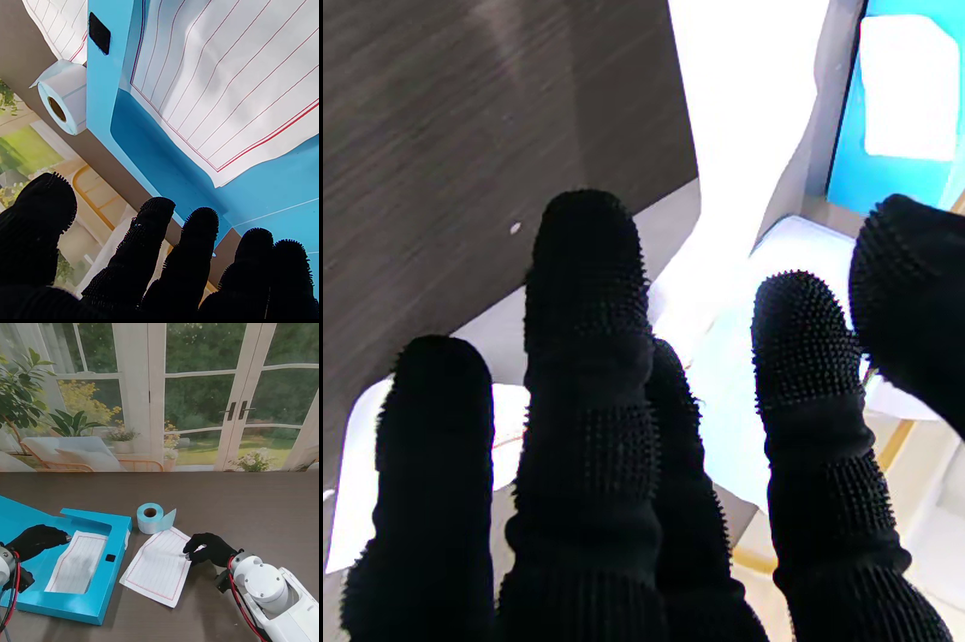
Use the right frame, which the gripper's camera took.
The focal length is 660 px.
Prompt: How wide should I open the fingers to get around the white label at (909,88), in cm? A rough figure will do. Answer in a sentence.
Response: The width of the white label at (909,88) is 4 centimetres.

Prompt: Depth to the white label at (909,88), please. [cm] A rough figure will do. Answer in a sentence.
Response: The distance from the camera to the white label at (909,88) is 28 centimetres.

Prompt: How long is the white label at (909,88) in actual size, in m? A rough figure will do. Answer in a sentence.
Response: Taking its longest dimension, the white label at (909,88) measures about 0.06 metres.

